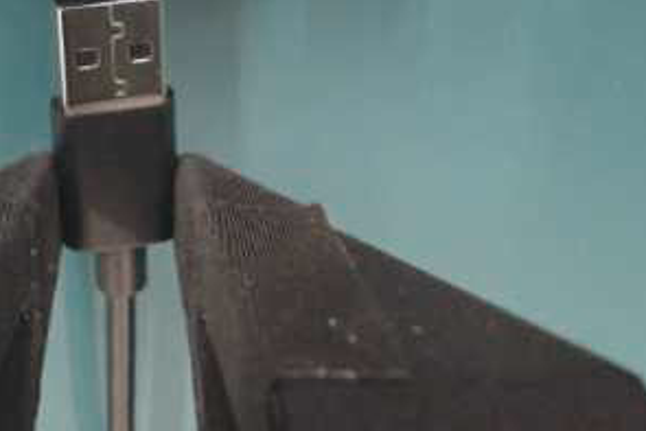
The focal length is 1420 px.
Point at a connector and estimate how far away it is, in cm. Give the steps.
Pixel: (114, 112)
Edge pixels: (53, 125), (173, 116)
Span in pixels = sqrt((173 - 53)^2 + (125 - 116)^2) = 120 px
Actual span ≈ 1.3 cm
Depth = focal length * actual span / span in pixels = 1420 * 1.3 / 120 = 15.4 cm
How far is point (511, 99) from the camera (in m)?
0.19
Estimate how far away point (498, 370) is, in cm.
8.8
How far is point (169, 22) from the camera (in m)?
0.17
